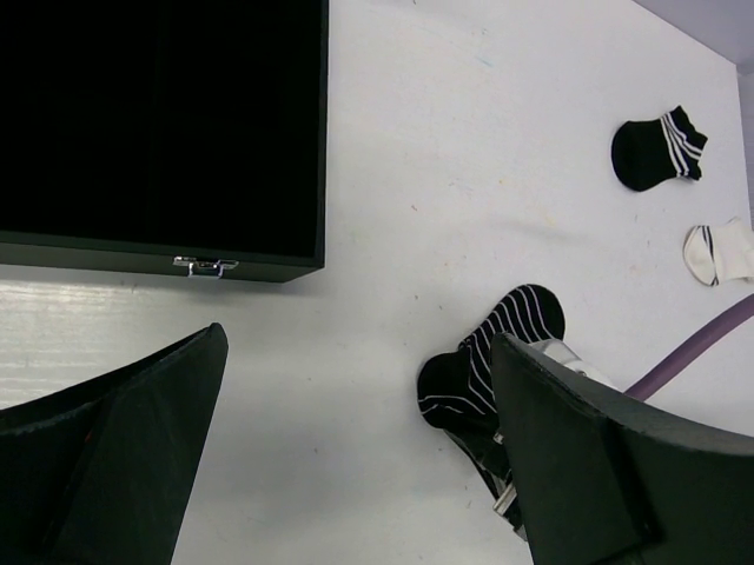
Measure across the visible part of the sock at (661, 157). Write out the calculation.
Real size: about 7.6 cm
Edges: (653, 121), (666, 179)
Apparent size = sqrt((666 - 653)^2 + (179 - 121)^2) = 59 px
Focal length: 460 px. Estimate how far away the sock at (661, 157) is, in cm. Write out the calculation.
Distance from the camera = focal length * real size / apparent size = 460 * 7.6 / 59 = 59.3 cm
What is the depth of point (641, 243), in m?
0.544
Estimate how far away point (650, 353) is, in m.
0.529
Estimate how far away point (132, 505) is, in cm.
9.4
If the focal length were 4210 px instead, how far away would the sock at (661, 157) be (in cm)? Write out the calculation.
Distance from the camera = focal length * real size / apparent size = 4210 * 7.6 / 59 = 542.3 cm
